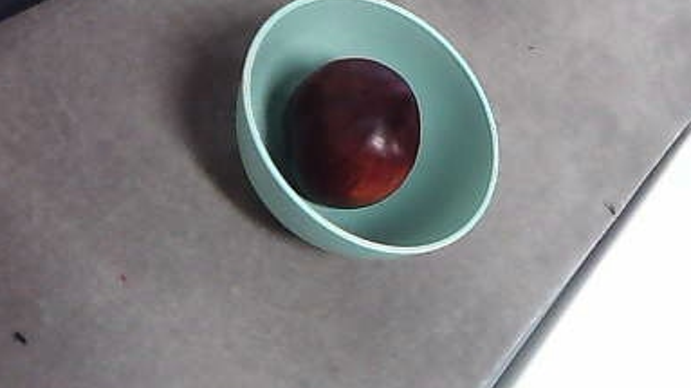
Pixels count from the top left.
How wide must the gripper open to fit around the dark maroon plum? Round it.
6 centimeters
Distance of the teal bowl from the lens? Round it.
38 centimeters
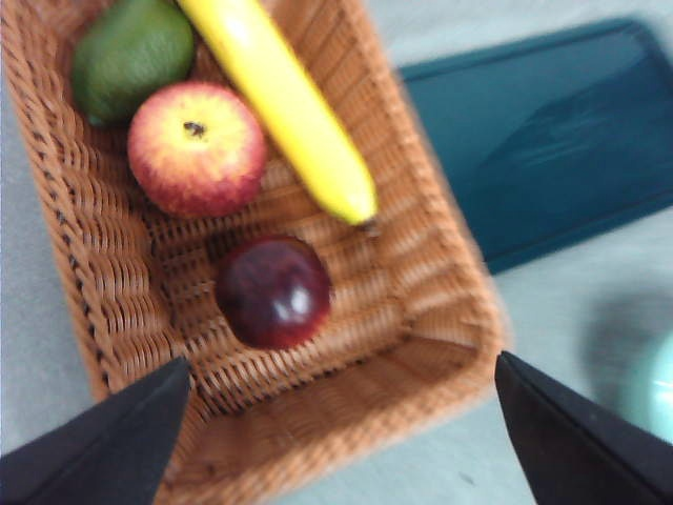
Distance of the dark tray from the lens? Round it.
37 centimeters
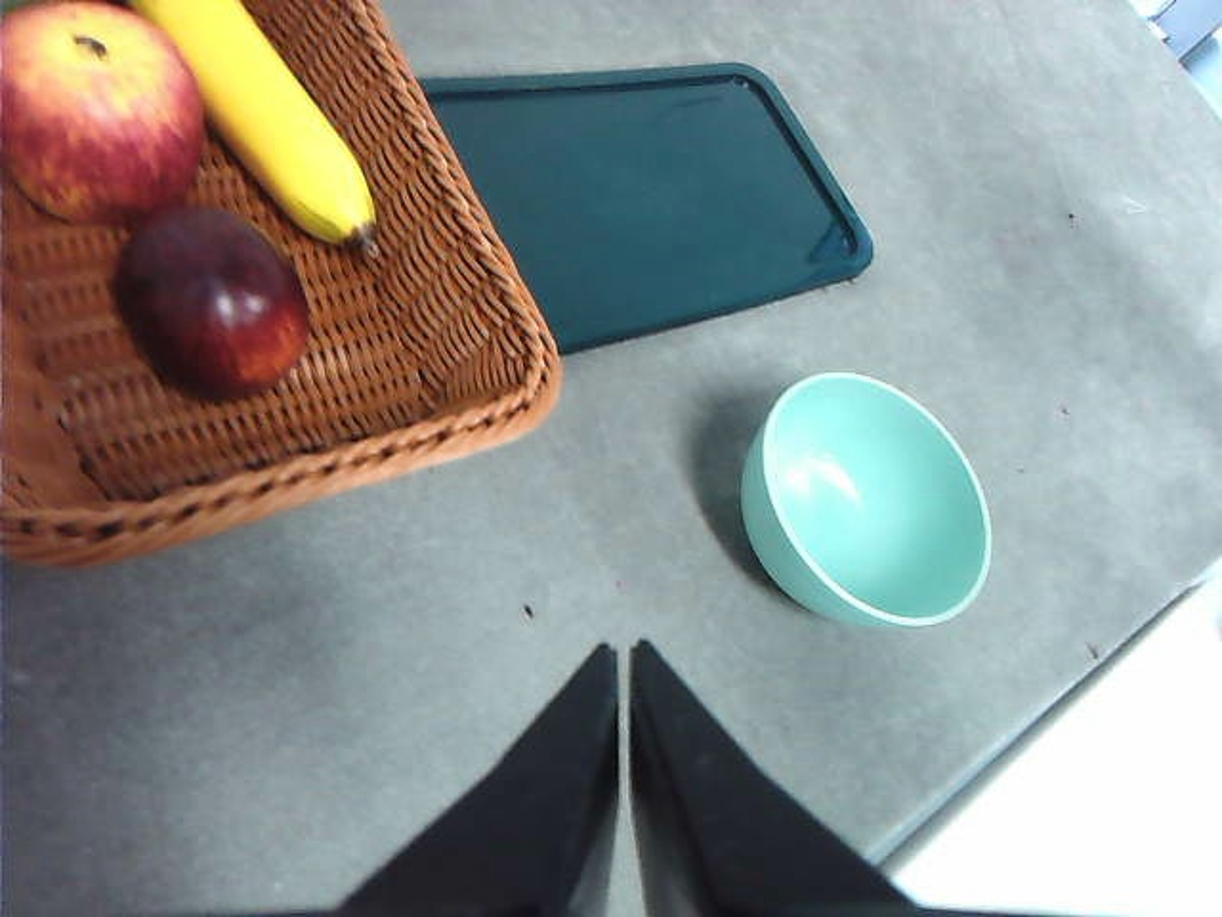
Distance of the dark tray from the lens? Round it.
49 centimeters
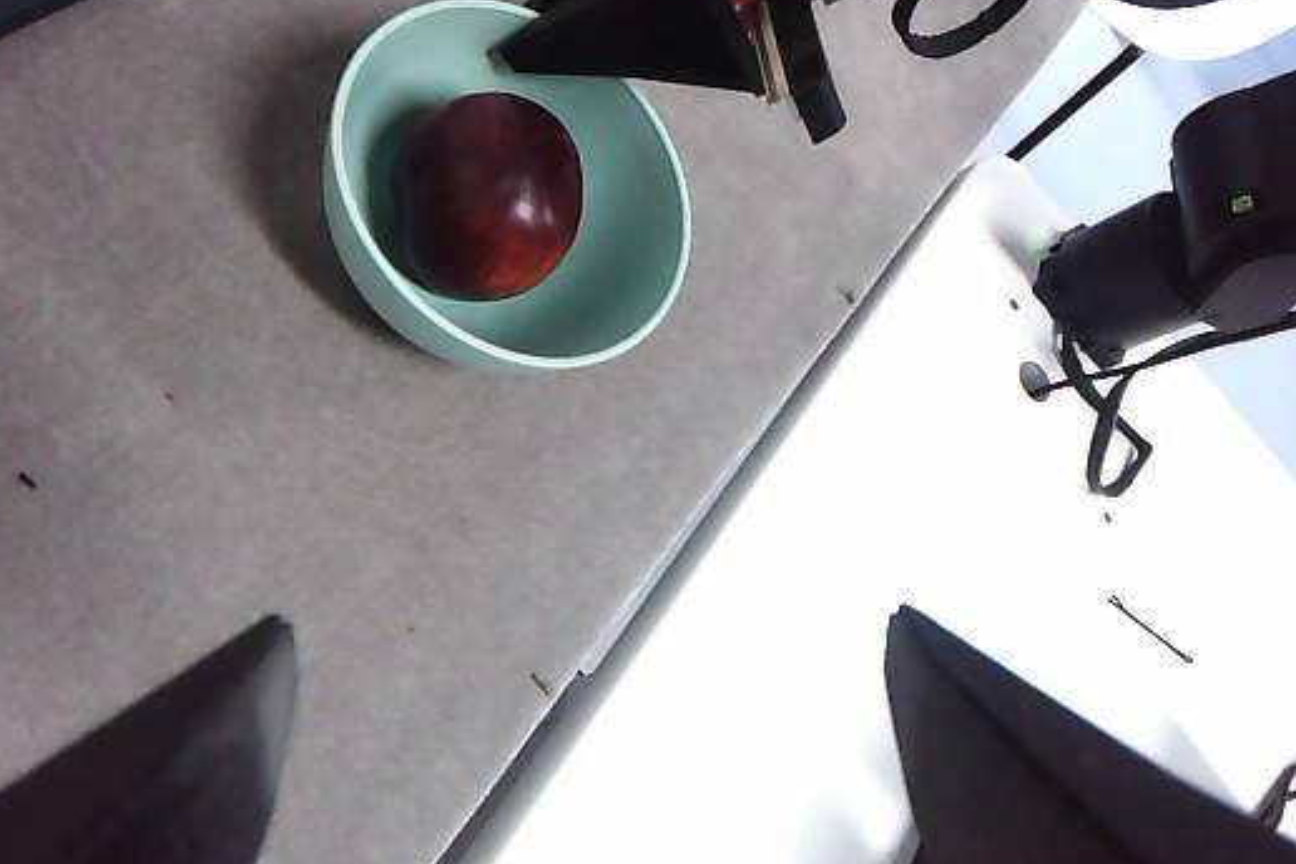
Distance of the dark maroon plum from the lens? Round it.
34 centimeters
